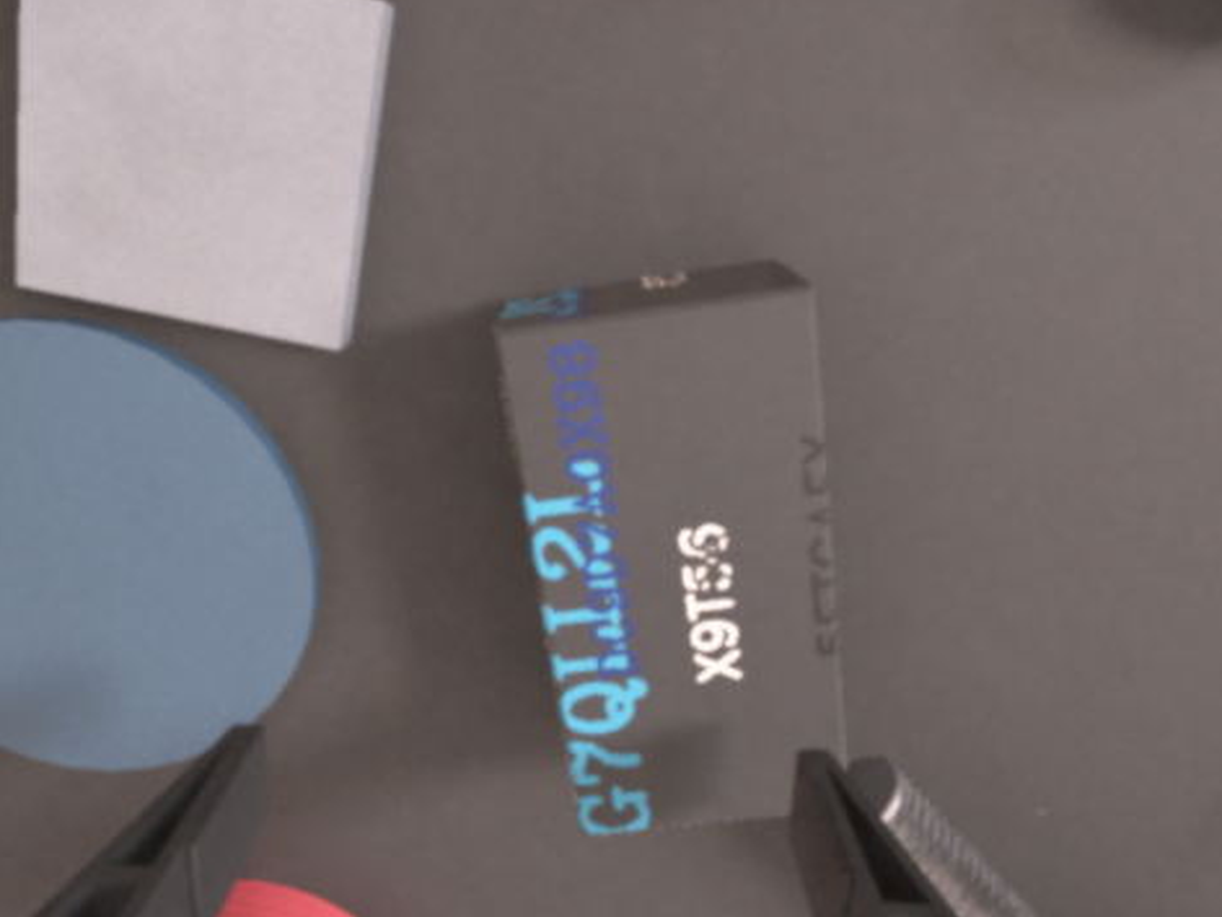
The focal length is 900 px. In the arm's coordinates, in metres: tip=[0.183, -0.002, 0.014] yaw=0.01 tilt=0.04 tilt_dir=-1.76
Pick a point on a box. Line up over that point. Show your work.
Box: pixel (679, 537)
Spot straight below the gripper: (543, 634)
Gap right in the picture ≈ 0.020 m
Gap up in the picture ≈ 0.034 m
Picture right, in the arm's axes = (cos(yaw), sin(yaw)) = (cos(0.01), sin(0.01)) = (1.000, 0.010)
Picture up, in the arm's axes = (-sin(yaw), cos(yaw)) = (-0.010, 1.000)
Move = gap right × picture right + gap up × picture up = 0.020 × (1.000, 0.010) + 0.034 × (-0.010, 1.000) = (0.020, 0.034) m
Goal = tip + move = (0.183, -0.002) + (0.020, 0.034) = (0.203, 0.032) m
Length of the move = √(0.020² + 0.034²) = 0.039 m
Lined up before moving (within 0.02 m)? 0.039 ≥ 0.02, so no
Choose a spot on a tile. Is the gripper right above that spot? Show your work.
Tile: pixel (195, 138)
Spot straight below the gripper: (543, 634)
Gap right in the picture ≈ -0.053 m
Gap up in the picture ≈ 0.087 m
Picture right, in the arm's axes = (cos(yaw), sin(yaw)) = (cos(0.01), sin(0.01)) = (1.000, 0.010)
Picture up, in the arm's axes = (-sin(yaw), cos(yaw)) = (-0.010, 1.000)
Move = gap right × picture right + gap up × picture up = -0.053 × (1.000, 0.010) + 0.087 × (-0.010, 1.000) = (-0.054, 0.086) m
Goal = tip + move = (0.183, -0.002) + (-0.054, 0.086) = (0.129, 0.084) m
Length of the move = √((-0.054)² + 0.086²) = 0.102 m
Lined up (within 0.02 m)? 0.102 ≥ 0.02, so no
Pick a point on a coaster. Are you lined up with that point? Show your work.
Coaster: pixel (71, 542)
Spot straight below the gripper: (543, 634)
Gap right in the picture ≈ -0.084 m
Gap up in the picture ≈ 0.017 m
Picture right, in the arm's axes = (cos(yaw), sin(yaw)) = (cos(0.01), sin(0.01)) = (1.000, 0.010)
Picture up, in the arm's axes = (-sin(yaw), cos(yaw)) = (-0.010, 1.000)
Move = gap right × picture right + gap up × picture up = -0.084 × (1.000, 0.010) + 0.017 × (-0.010, 1.000) = (-0.084, 0.016) m
Goal = tip + move = (0.183, -0.002) + (-0.084, 0.016) = (0.099, 0.014) m
Length of the move = √((-0.084)² + 0.016²) = 0.086 m
Lined up (within 0.02 m)? 0.086 ≥ 0.02, so no
